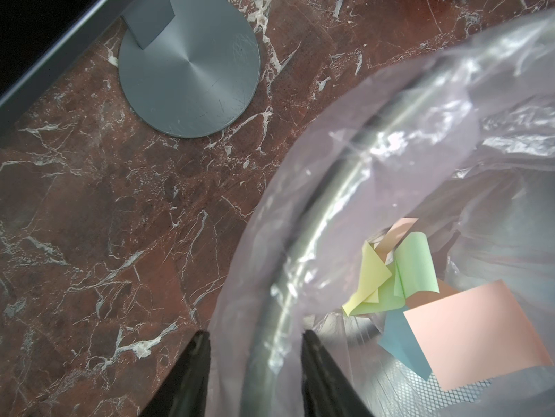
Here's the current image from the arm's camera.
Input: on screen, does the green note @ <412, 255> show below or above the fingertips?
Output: The green note @ <412, 255> appears above the fingertips in the picture.
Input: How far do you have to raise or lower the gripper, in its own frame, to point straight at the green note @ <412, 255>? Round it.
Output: The gripper should go 5 cm down.
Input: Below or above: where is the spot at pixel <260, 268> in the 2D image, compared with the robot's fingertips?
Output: In the 2D image, the spot at pixel <260, 268> is above the robot's fingertips.
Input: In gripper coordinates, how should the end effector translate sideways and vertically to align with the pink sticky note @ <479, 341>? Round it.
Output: Move 16 cm right and 7 cm down.
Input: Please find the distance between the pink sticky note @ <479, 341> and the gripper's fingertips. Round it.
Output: Estimated at 18 cm.
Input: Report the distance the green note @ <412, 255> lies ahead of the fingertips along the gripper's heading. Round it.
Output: The green note @ <412, 255>: 11 cm.
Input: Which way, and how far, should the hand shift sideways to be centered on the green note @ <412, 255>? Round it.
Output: Just about 15 cm right.
